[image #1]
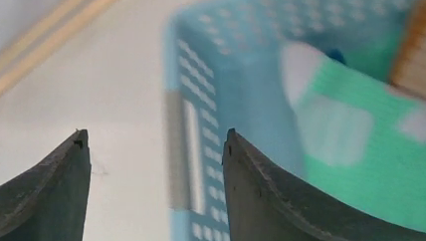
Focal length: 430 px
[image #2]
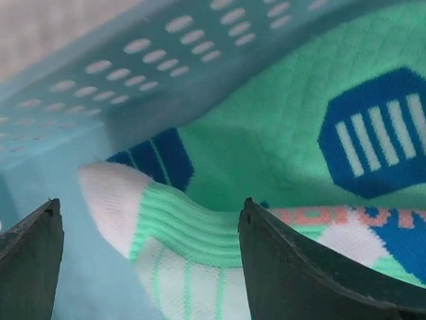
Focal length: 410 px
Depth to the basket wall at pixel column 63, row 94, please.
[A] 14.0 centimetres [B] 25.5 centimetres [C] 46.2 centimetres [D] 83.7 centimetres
[A]
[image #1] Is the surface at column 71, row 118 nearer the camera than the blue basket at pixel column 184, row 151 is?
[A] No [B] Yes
[A]
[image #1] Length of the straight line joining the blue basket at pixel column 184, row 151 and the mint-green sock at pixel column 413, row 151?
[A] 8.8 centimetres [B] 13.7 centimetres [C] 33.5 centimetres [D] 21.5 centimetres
[B]
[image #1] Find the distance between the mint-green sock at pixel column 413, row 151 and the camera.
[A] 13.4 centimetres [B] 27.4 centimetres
[B]
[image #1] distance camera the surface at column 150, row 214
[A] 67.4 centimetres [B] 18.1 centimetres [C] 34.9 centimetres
[C]
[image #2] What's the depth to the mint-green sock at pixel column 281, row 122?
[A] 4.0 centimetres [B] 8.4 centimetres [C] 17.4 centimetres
[C]
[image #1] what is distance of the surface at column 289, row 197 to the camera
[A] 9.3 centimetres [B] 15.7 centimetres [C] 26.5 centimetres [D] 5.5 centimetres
[A]
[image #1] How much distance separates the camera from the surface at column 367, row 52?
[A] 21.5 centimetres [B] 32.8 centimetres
[B]
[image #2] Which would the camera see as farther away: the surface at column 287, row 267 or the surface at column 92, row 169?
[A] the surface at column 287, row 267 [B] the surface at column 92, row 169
[B]
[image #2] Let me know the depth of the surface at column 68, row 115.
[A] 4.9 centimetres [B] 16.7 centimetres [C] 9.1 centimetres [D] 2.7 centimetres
[B]
